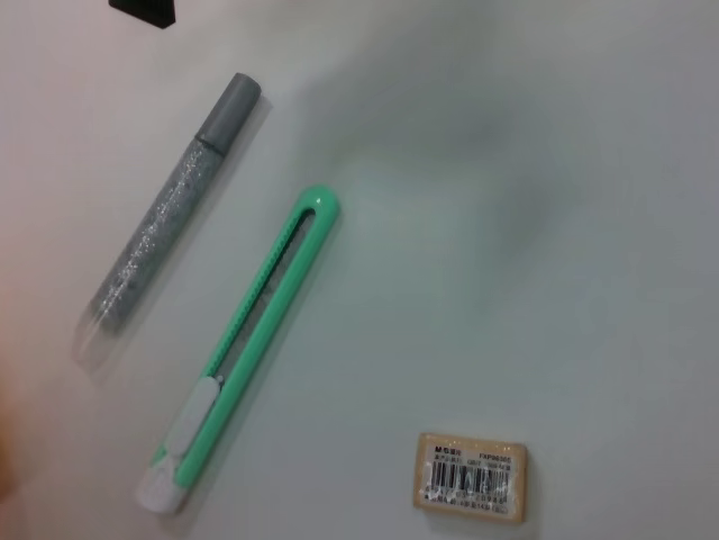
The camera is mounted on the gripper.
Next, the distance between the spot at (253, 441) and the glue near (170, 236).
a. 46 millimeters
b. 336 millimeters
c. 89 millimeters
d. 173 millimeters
c.
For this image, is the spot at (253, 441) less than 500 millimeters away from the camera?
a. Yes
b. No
a.
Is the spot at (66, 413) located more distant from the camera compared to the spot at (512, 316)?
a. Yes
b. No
a.
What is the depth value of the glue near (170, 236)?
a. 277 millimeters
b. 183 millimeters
a.
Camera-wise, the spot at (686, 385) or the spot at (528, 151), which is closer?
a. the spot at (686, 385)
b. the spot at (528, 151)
a.
